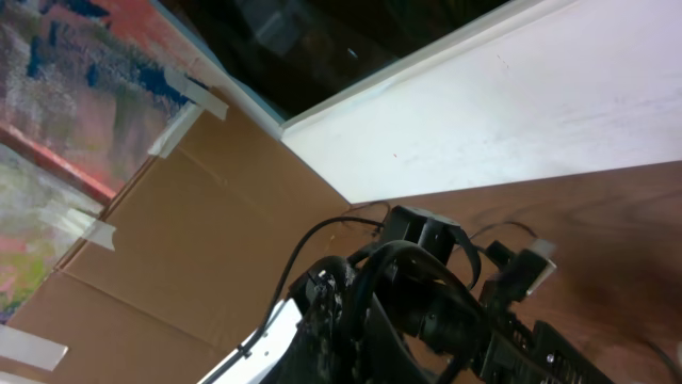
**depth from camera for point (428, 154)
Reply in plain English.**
About 0.871 m.

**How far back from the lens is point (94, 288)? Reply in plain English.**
Its depth is about 0.793 m.

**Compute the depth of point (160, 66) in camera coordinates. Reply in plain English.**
It's roughly 0.942 m from the lens.

